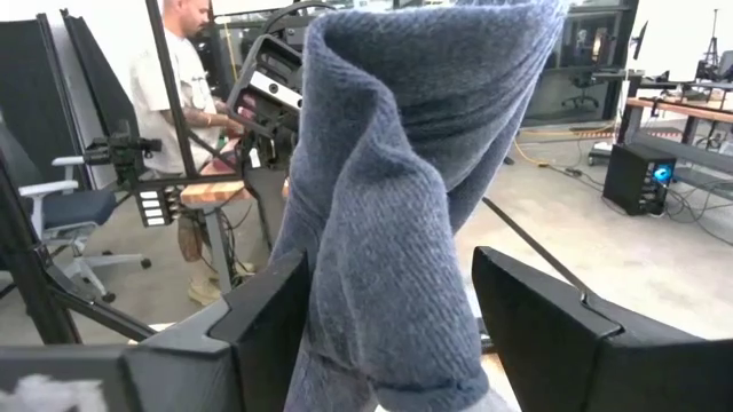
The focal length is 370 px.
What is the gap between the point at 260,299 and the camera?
2.87 inches

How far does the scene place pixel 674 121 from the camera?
11.524 feet

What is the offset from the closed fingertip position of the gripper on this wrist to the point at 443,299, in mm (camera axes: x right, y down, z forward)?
(7, 3, -26)

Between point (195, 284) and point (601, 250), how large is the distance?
2.834 meters

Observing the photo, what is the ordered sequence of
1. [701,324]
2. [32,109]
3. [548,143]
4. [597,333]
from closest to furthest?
1. [597,333]
2. [701,324]
3. [32,109]
4. [548,143]

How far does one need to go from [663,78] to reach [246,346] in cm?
440.6

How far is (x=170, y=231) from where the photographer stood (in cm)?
317.7

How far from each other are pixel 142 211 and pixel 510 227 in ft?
8.818

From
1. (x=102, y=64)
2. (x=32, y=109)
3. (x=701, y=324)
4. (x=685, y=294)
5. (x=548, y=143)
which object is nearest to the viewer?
(x=701, y=324)

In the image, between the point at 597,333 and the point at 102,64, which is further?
the point at 102,64

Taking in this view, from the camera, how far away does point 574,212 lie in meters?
3.330

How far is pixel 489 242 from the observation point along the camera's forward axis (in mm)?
2962

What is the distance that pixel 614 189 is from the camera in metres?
3.451

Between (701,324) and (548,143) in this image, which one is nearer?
(701,324)

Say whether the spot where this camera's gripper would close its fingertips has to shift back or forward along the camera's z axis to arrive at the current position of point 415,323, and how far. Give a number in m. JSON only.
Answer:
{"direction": "back", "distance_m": 0.027}

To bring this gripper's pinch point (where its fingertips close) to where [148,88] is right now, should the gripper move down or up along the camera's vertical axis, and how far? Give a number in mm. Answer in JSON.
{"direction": "up", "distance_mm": 518}

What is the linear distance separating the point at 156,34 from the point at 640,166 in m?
3.601

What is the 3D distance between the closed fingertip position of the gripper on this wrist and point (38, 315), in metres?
0.677

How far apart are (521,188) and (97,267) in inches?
152.04

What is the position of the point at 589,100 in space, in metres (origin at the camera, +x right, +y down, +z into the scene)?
(3.214, -1.469, 5.277)

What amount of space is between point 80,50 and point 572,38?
565.3 centimetres

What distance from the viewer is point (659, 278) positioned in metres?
2.393

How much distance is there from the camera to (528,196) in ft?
12.251

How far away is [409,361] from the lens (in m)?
0.083

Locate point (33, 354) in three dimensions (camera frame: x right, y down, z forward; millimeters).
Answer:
(-30, 14, 34)

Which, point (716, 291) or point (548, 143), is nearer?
point (716, 291)

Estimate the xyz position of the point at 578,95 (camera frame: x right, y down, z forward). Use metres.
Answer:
(3.088, -1.545, 5.316)
